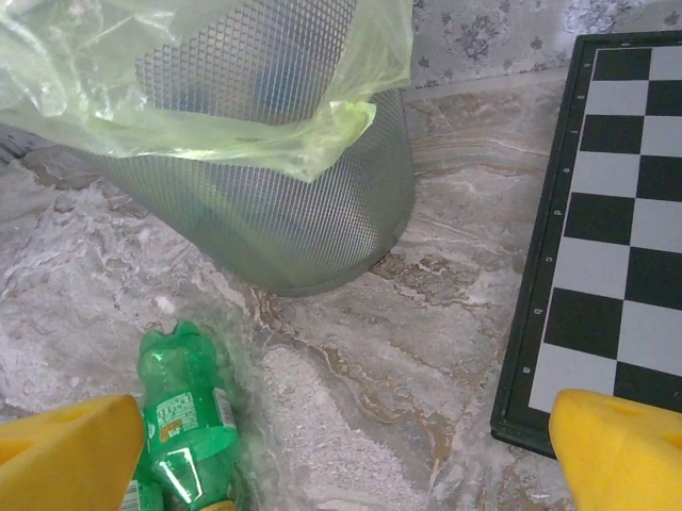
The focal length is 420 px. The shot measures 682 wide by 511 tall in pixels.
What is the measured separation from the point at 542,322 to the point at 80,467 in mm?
257

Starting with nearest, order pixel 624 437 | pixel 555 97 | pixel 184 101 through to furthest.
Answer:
pixel 624 437
pixel 184 101
pixel 555 97

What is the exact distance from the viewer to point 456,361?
307 millimetres

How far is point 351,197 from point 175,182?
0.116 meters

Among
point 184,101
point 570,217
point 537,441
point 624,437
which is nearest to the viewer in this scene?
point 624,437

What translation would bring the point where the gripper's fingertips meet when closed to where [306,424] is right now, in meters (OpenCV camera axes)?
(-0.029, 0.094, 0.225)

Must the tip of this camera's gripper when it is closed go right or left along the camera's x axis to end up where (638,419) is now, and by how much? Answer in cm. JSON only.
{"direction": "right", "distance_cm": 5.2}

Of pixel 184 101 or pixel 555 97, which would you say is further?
pixel 555 97

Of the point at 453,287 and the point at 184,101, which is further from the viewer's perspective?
the point at 453,287

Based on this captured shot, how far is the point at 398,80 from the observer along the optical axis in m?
0.212

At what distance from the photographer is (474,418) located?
284 millimetres

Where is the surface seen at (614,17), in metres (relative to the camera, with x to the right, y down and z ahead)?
(0.260, -0.228, 0.394)

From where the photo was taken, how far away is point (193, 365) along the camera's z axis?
31.8 cm

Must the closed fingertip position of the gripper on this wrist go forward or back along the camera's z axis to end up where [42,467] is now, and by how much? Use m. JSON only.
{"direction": "back", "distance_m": 0.028}

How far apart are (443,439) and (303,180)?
198mm

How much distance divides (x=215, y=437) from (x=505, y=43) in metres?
0.457

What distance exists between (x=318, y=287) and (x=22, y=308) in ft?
1.251

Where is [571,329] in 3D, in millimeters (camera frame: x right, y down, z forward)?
(142, 45, 255)

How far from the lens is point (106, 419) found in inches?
3.20

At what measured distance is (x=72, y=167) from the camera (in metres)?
0.616

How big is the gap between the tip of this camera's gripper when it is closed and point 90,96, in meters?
0.130

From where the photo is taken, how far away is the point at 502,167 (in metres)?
0.380

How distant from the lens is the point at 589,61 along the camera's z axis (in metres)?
0.359

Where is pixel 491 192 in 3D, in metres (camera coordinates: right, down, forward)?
(0.133, -0.057, 0.371)

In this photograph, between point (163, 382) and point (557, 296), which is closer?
point (557, 296)

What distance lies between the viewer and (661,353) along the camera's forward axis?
0.769ft

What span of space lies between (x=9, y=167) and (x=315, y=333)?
0.652 metres
